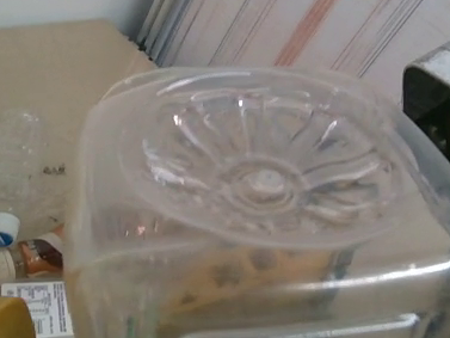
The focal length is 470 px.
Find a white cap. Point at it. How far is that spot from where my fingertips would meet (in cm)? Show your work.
Where the fingertips would meet: pixel (257, 311), depth ≈ 9.4 cm
White cap: pixel (1, 225), depth ≈ 43.6 cm
Forward = object depth - fingertip depth = 43.6 - 9.4 = 34.2 cm
Right of the fingertips ≈ -23.8 cm
Down from the fingertips ≈ 4.5 cm
Distance = sqrt(forward^2 + right^2 + down^2) = sqrt(34.2^2 + (-23.8)^2 + 4.5^2) = 41.9 cm
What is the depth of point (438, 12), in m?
0.664
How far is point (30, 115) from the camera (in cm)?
61.1
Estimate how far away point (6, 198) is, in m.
0.507
